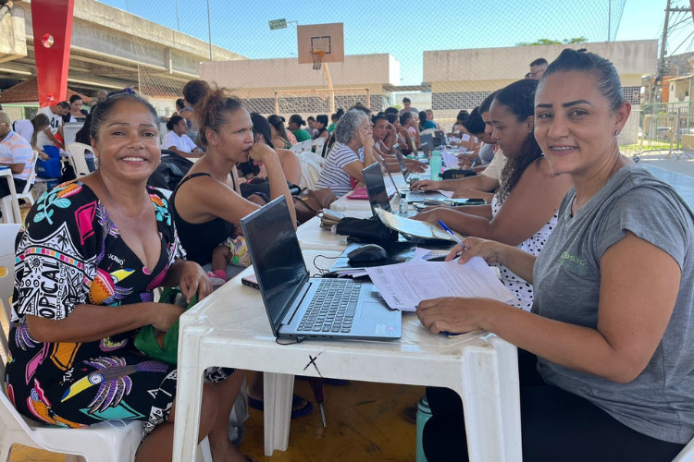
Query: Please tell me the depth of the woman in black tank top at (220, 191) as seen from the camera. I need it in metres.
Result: I'd say 2.10 metres.
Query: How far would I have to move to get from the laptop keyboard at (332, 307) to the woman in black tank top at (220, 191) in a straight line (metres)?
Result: Around 0.85 metres, point to point.
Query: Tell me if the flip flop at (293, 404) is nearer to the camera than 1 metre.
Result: no
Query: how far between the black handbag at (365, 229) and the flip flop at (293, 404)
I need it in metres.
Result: It's about 0.61 metres.
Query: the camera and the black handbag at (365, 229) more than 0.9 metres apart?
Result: yes
